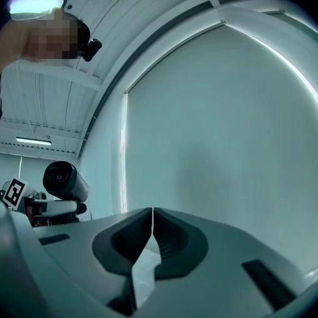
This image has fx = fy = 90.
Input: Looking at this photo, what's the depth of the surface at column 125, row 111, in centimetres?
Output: I'd estimate 113.9 centimetres.
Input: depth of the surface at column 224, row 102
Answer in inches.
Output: 17.3 inches or so.
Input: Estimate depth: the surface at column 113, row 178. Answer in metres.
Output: Close to 0.816 metres.
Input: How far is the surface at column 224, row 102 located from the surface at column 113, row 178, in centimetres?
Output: Looks like 102.1 centimetres.
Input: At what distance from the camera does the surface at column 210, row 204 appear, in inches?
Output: That's 17.0 inches.
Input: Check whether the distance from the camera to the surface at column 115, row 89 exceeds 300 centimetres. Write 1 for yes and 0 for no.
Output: 0
